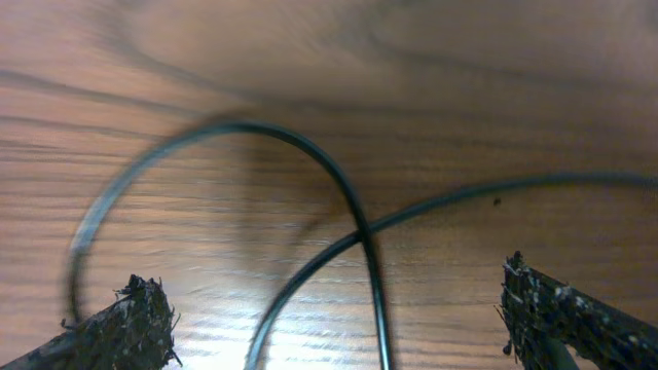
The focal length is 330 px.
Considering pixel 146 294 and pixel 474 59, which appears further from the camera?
pixel 474 59

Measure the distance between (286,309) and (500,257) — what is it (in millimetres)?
94

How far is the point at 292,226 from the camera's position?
5.65 inches

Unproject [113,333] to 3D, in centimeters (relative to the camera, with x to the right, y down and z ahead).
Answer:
(-4.7, 3.3, 7.2)

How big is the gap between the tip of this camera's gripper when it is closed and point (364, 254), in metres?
0.051

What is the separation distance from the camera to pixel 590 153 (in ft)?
0.473

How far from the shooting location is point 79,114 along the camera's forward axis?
0.480ft

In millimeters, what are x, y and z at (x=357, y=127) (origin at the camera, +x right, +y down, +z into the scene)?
(14, -24, 146)

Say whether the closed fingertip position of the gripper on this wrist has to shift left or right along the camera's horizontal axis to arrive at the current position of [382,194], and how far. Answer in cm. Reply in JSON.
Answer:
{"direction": "right", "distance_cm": 2.5}

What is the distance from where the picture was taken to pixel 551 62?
146 mm

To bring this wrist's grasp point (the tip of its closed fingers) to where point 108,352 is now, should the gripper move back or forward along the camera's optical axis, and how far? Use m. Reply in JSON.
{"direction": "back", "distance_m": 0.024}

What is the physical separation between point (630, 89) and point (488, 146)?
0.222 feet

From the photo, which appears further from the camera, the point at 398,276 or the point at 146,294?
the point at 398,276

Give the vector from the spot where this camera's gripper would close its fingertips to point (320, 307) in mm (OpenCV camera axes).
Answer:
(-2, 18, 47)

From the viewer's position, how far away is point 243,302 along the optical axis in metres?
0.142

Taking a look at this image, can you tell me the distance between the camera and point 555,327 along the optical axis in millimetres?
68

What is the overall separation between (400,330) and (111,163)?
0.144 meters

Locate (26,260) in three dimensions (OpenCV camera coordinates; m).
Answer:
(-0.130, 0.033, 0.143)

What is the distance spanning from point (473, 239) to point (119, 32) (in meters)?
0.181

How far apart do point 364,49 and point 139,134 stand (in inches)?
4.17

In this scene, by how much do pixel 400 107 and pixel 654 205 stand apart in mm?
117

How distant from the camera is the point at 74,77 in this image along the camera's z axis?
0.147 meters

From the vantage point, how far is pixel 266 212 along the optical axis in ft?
0.472

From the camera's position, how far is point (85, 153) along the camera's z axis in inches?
5.72
